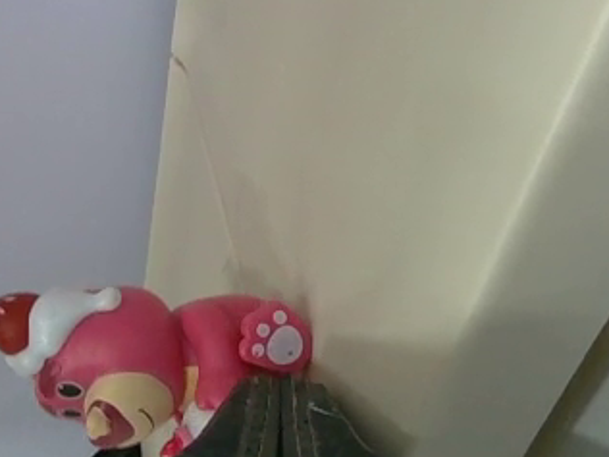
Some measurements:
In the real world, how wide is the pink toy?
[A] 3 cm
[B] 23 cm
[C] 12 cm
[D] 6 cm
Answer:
A
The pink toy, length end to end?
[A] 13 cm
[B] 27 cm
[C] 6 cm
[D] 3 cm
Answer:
C
